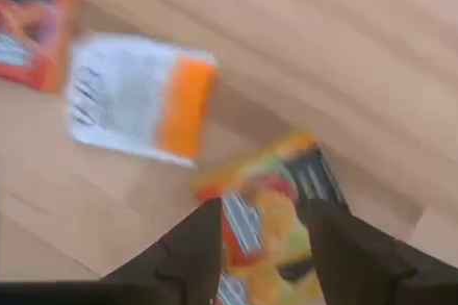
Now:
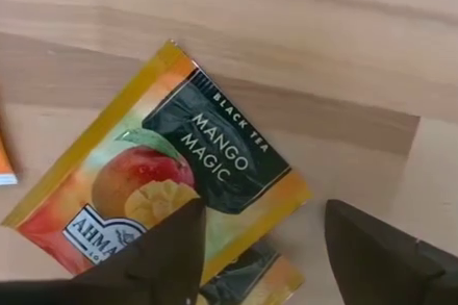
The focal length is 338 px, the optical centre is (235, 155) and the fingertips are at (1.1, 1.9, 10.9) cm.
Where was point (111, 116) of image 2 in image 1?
[263, 149]
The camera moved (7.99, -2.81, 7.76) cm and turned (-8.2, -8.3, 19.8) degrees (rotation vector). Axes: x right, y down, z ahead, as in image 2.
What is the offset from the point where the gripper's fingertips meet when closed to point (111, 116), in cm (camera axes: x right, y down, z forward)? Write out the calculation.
In image 1: (263, 149)
Lens distortion: small
With the camera's turn undone = (263, 149) rotated by (8.2, 8.3, -19.8) degrees = (301, 82)
Disparity in x = 301 - 111 = 190 px
Pixels from centre = 301 - 235 = 66 px
Depth = (focal length · move right - pixels from centre · move ahead) / disparity = (338 · 7.99 - 66 · 7.76) / 190 = (2700.62 - 512.16) / 190 = 2188.46 / 190 = 11.5 cm
Right of the camera = (x - centre x) · depth / focal length = (111 - 235) · 11.5 / 338 = -4.2 cm
Down from the camera = (y - centre y) · depth / focal length = (116 - 155) · 11.5 / 338 = -1.3 cm
Offset = (right, down, depth) - fingertips = (-4.2, -1.3, 11.5) - (1.1, 1.9, 10.9) = (-5.3, -3.2, 0.6) cm
Between the fingers? no
